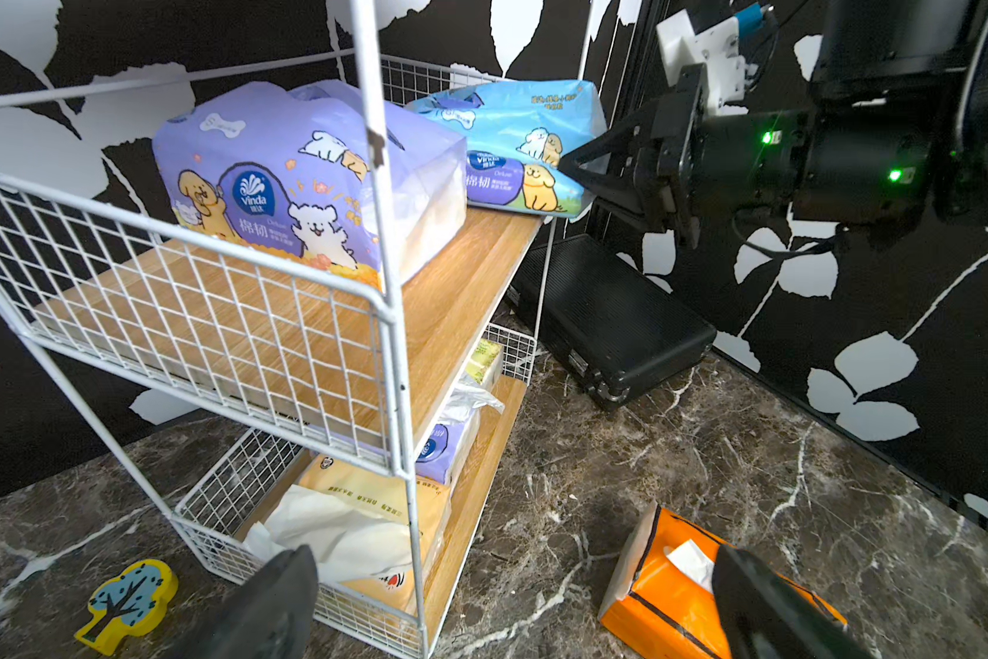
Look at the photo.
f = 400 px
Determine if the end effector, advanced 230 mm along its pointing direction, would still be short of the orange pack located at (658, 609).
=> no
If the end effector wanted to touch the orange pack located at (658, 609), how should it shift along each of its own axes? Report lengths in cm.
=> The hand-frame displacement from the fingertips to the orange pack located at (658, 609) is 10.2 cm to the right, 20.9 cm down and 11.6 cm forward.
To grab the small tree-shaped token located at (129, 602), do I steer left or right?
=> Left!
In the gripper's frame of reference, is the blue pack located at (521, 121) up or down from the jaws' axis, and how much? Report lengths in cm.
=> The TCP, moving up or down in the tool frame to center on the blue pack located at (521, 121), needs to go 9.2 cm up.
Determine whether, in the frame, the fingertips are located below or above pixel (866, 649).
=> The fingertips appear above pixel (866, 649) in the frame.
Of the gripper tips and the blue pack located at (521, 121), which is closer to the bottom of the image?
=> The gripper tips are closer to the bottom edge than the blue pack located at (521, 121).
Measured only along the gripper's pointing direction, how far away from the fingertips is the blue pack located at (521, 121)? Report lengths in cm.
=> Something like 25.9 cm.
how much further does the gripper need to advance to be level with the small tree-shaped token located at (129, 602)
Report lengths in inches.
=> Around 4.7 in forward.
